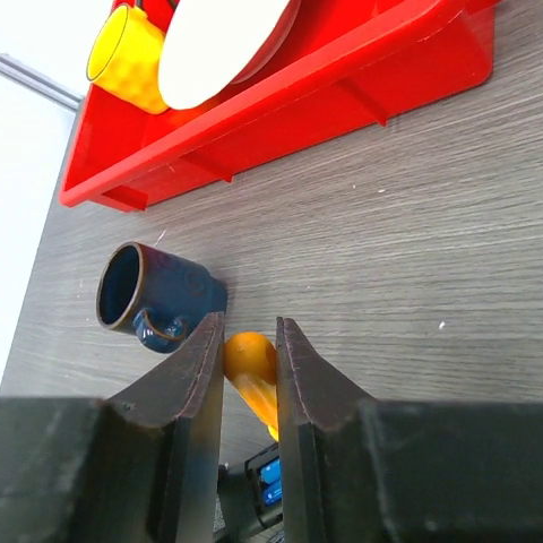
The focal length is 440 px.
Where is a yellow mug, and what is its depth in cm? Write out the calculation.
Position in the image: (125, 55)
Edge pixels: (119, 98), (155, 26)
Apparent span = sqrt((155 - 119)^2 + (98 - 26)^2) = 80 px
Real span ≈ 8.3 cm
Depth = focal length * real span / apparent span = 440 * 8.3 / 80 = 45.7 cm
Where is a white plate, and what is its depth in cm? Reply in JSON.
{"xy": [215, 36], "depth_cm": 42.1}
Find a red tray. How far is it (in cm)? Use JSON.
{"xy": [359, 62], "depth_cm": 20.5}
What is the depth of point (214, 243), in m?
0.377
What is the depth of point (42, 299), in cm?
67.2
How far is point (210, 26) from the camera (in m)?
0.431
